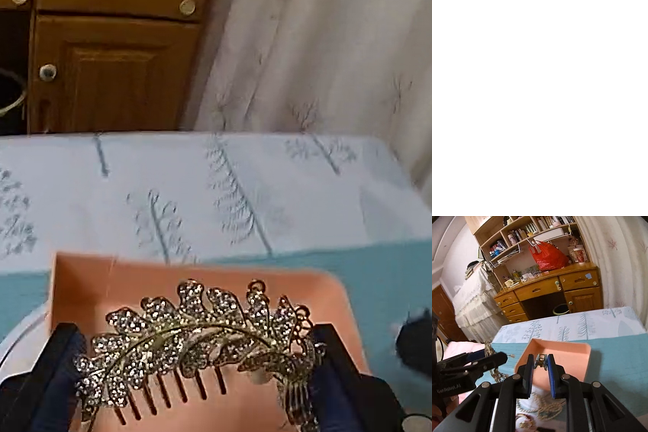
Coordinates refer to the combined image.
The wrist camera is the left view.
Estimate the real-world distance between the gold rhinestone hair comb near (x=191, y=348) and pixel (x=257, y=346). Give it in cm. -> ~1.5 centimetres
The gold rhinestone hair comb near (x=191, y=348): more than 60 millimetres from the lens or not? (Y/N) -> Y
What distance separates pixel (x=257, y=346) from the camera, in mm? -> It's about 103 millimetres away.
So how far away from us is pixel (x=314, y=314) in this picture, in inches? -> 11.9 inches, roughly.
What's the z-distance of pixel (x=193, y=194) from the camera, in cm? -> Close to 37.7 centimetres.
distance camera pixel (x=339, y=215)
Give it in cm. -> The depth is 40.8 centimetres.
